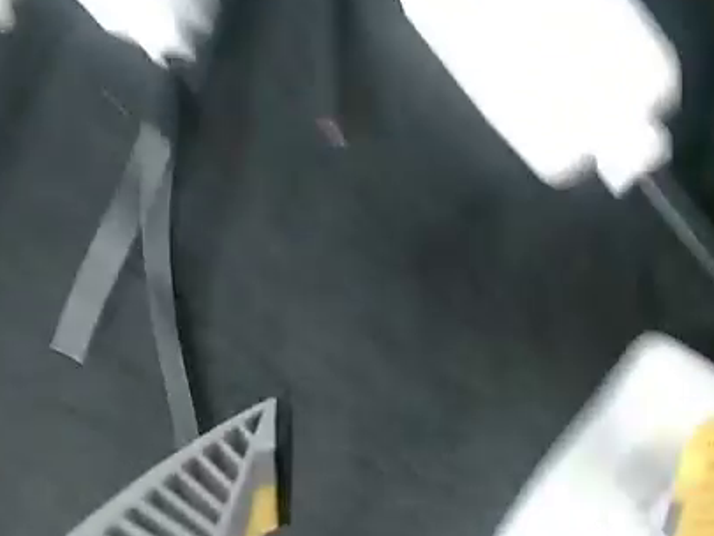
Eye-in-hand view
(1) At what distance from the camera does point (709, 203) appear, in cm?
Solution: 15.6 centimeters.
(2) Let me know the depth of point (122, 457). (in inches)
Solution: 9.3 inches.
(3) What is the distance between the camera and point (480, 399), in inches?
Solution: 7.0 inches.
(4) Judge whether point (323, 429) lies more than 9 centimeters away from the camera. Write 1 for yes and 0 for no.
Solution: 1
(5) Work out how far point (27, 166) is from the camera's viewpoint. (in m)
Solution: 0.273 meters.
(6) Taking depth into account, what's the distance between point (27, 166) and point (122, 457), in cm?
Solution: 10.7 centimeters.
